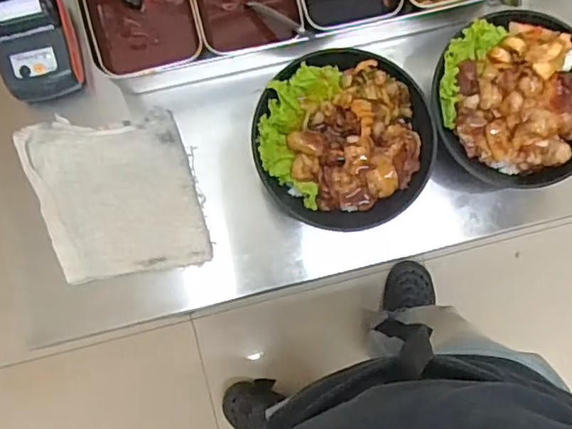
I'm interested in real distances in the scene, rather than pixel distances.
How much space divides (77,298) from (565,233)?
1.414 meters

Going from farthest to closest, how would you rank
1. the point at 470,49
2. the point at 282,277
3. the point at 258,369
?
the point at 282,277, the point at 258,369, the point at 470,49

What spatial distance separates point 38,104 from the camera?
0.617 meters

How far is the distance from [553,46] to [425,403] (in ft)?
1.382

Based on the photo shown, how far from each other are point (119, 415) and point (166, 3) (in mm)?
1185

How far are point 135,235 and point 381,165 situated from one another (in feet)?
0.874

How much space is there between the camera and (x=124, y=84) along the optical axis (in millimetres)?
619

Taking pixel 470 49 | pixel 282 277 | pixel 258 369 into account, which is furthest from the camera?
pixel 282 277

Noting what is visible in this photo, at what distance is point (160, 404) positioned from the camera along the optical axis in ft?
5.083

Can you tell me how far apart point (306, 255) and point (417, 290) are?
28.6cm

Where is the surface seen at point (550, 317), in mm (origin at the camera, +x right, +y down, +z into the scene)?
(705, 277, 1436)

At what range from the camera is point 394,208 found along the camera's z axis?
0.580m

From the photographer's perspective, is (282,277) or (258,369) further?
(282,277)

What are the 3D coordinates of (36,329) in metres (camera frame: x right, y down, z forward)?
(-0.730, 0.350, 1.692)

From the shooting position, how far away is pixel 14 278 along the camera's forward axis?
164.2cm

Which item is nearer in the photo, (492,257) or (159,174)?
(159,174)

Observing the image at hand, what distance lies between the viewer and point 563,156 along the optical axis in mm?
563

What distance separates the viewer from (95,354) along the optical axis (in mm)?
1458

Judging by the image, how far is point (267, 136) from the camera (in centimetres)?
55.6

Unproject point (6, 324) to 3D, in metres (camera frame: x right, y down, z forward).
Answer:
(-0.783, 0.319, 1.623)

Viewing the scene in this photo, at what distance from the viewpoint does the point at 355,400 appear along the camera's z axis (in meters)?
0.350

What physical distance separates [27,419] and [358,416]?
1.315 metres

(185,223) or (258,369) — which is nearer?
(185,223)
